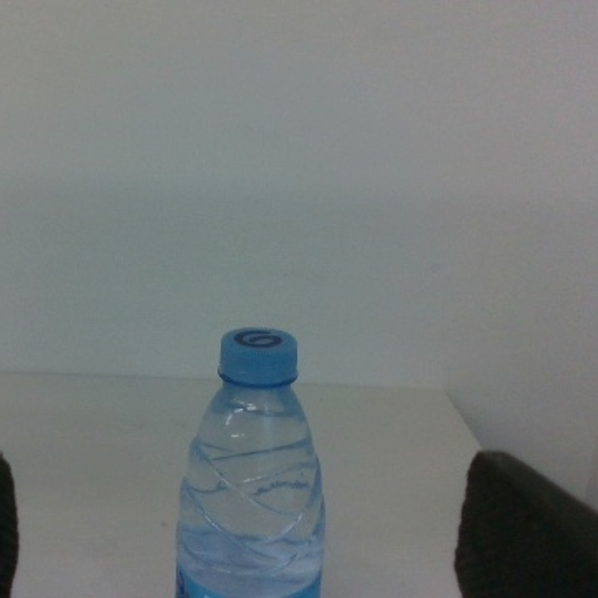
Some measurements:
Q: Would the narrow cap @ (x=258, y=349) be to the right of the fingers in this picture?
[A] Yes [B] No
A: A
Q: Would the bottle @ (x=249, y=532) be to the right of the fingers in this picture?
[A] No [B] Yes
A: B
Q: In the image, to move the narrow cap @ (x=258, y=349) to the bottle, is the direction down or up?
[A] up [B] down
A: B
